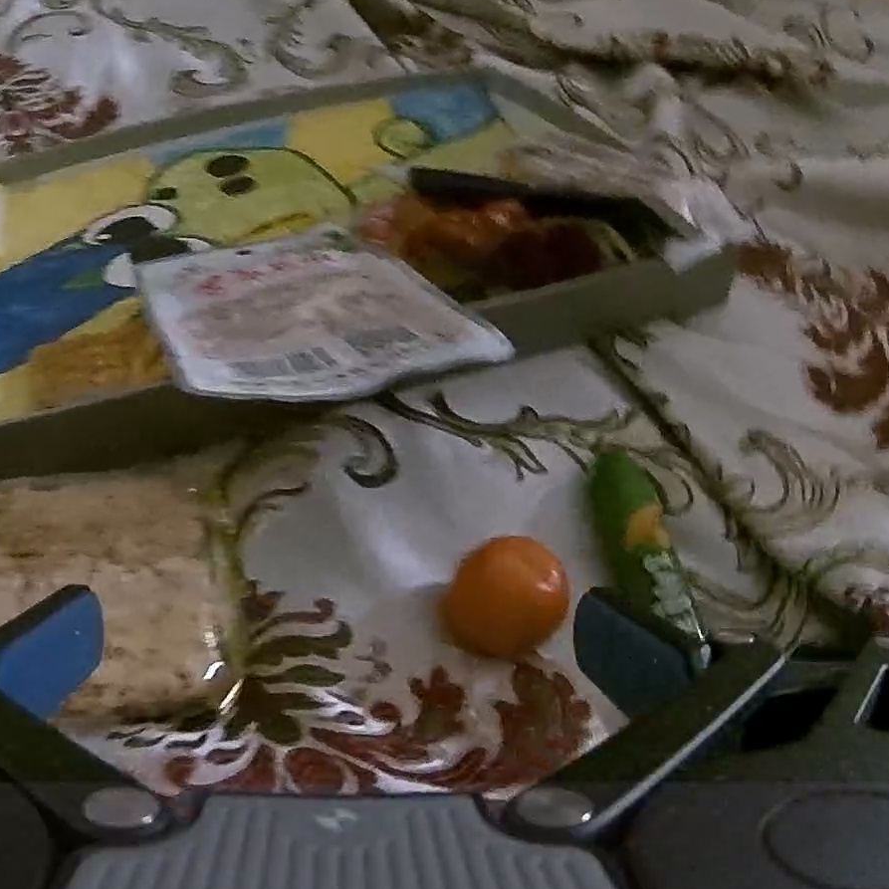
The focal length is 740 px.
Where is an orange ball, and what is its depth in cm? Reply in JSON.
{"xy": [505, 601], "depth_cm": 19.4}
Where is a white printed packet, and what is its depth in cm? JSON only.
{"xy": [300, 319], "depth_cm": 24.8}
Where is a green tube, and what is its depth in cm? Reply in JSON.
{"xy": [626, 503], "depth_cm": 22.0}
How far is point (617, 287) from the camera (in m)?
0.266
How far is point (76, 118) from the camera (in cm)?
46.5
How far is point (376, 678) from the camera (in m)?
0.192
